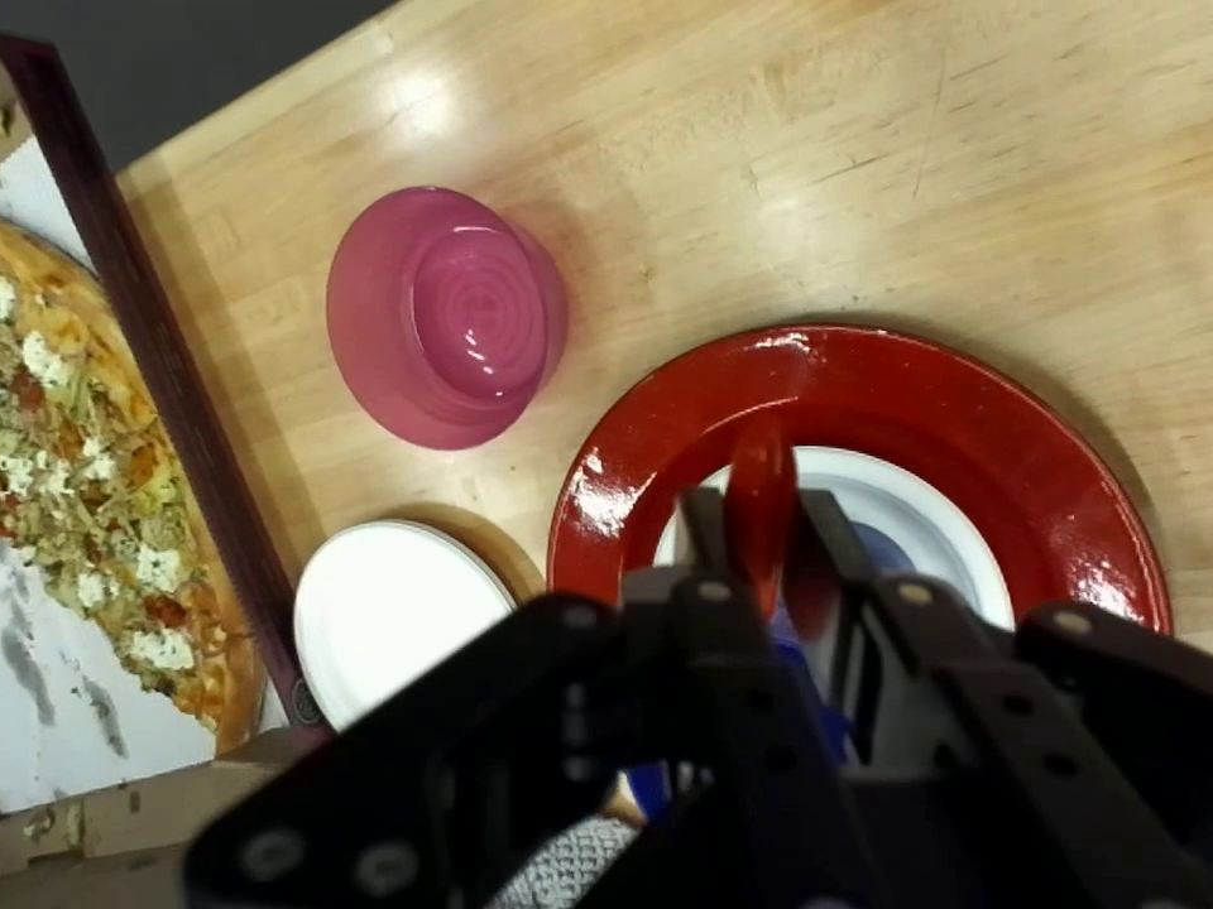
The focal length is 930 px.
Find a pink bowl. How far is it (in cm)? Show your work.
Pixel: (447, 304)
Endpoints: (374, 418), (503, 218)
Apparent size = √((503 − 374)² + (418 − 218)²) = 238 px
Physical size ≈ 11.4 cm
Depth = focal length × physical size / apparent size = 930 × 11.4 / 238 = 44.5 cm
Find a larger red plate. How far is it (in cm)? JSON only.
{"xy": [875, 393], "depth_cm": 37.0}
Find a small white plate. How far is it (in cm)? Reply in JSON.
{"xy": [402, 595], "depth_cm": 50.8}
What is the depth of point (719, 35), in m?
0.38
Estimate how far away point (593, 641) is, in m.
0.12
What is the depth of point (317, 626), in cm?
53.9
